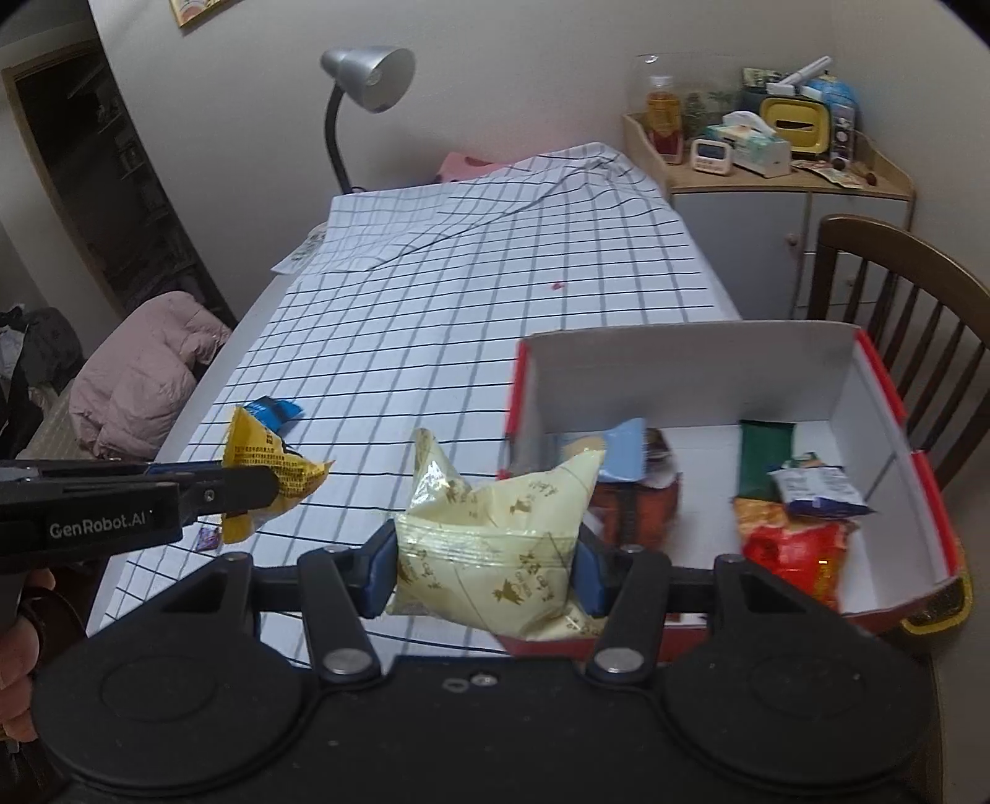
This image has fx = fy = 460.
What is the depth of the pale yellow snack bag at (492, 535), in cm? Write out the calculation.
Real span ≈ 4.9 cm
Edges: (396, 524), (574, 546)
Span in the image = √((574 − 396)² + (546 − 524)²) = 179 px
Distance from the camera = focal length × real span / span in the image = 460 × 4.9 / 179 = 12.6 cm
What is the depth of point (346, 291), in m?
0.72
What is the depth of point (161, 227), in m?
2.63
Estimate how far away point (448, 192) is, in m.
0.87
